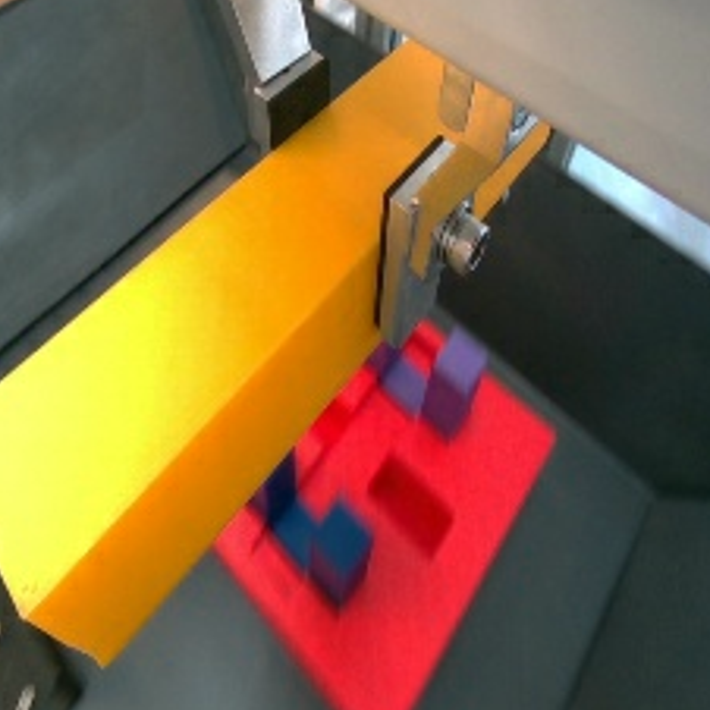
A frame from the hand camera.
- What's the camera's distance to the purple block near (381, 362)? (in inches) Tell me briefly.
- Its depth is about 16.3 inches.
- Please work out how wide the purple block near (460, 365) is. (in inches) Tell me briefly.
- Something like 1.2 inches.
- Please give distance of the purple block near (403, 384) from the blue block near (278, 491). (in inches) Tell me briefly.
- Straight line: 5.5 inches.
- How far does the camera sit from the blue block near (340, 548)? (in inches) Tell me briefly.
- It's about 12.0 inches away.
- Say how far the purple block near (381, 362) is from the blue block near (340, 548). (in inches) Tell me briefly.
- 5.7 inches
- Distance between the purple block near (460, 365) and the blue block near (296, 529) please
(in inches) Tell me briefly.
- I'd say 6.0 inches.
